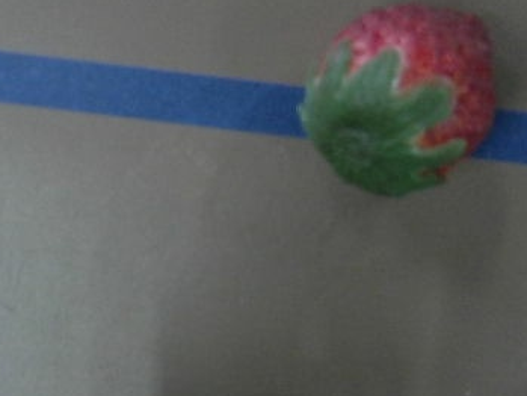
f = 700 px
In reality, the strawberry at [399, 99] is 35 mm wide.
